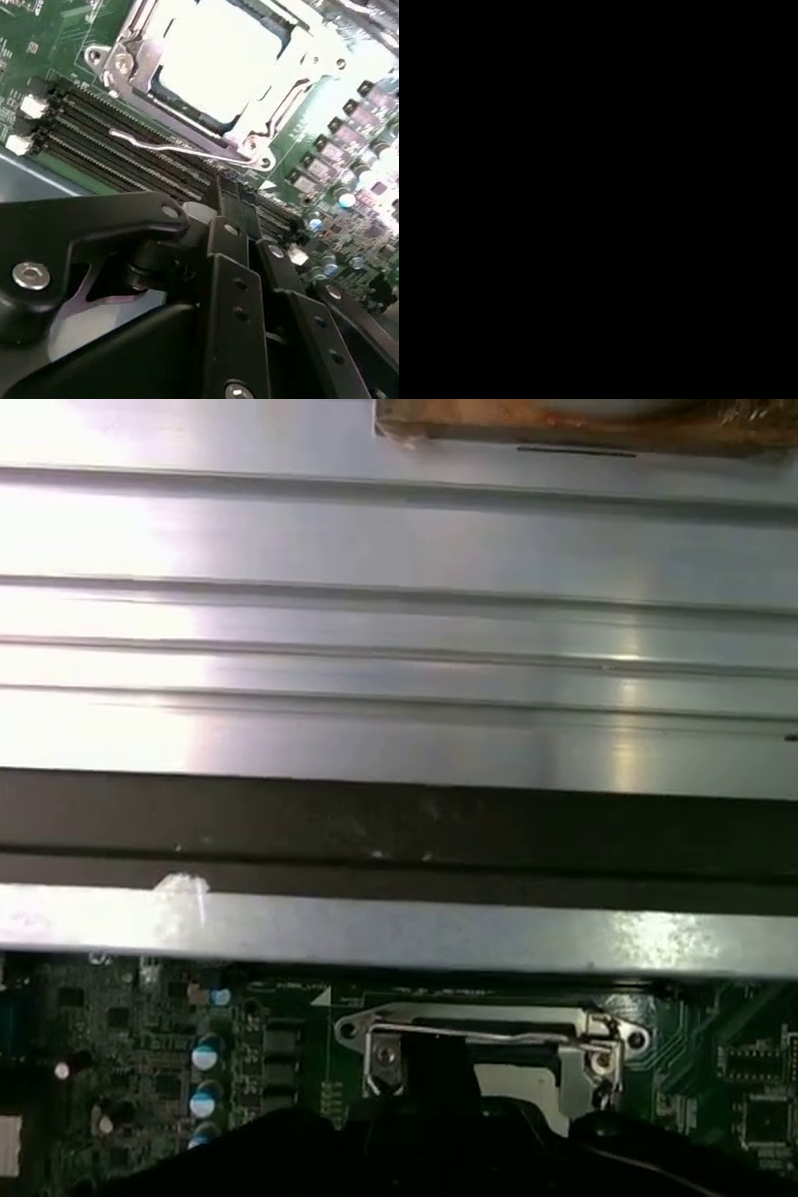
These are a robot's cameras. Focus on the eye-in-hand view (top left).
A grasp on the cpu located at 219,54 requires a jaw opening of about 4.4 cm.
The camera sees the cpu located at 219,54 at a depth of 17.3 cm.
